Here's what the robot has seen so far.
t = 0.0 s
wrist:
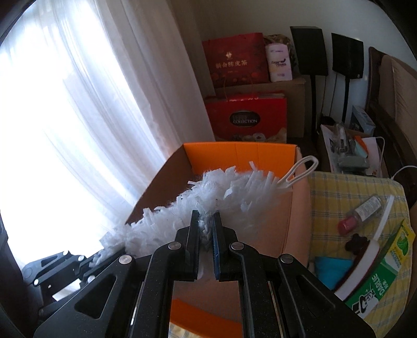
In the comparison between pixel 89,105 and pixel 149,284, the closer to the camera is pixel 149,284.
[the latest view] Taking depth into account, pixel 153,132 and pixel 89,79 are 19.3 centimeters apart.
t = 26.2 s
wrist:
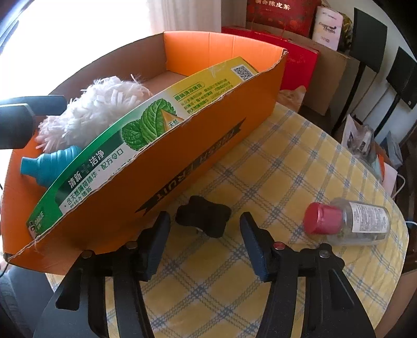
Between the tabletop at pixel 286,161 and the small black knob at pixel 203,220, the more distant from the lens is the tabletop.
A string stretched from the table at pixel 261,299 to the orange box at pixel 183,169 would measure 11.9 centimeters.
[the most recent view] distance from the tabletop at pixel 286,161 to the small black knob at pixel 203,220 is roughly 11.0 centimeters
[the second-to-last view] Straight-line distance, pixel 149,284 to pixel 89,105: 34.9 centimeters.
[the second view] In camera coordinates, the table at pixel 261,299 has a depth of 9.2 centimeters.
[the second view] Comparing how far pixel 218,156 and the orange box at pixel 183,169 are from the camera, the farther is pixel 218,156.
